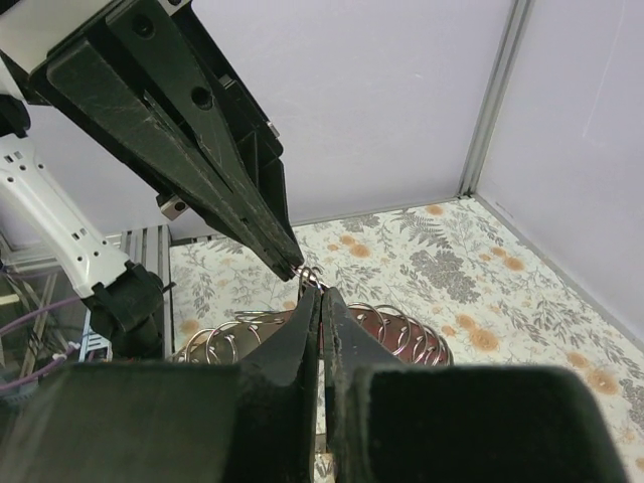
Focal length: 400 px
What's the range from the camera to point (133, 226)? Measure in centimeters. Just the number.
80.6
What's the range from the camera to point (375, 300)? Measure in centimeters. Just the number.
68.3
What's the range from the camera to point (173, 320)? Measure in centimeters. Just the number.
63.3
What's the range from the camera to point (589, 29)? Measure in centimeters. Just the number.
64.3
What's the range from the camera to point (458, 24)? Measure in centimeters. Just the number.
74.4
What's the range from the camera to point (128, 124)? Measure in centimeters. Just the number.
15.9
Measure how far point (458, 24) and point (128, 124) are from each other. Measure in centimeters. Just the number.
77.0
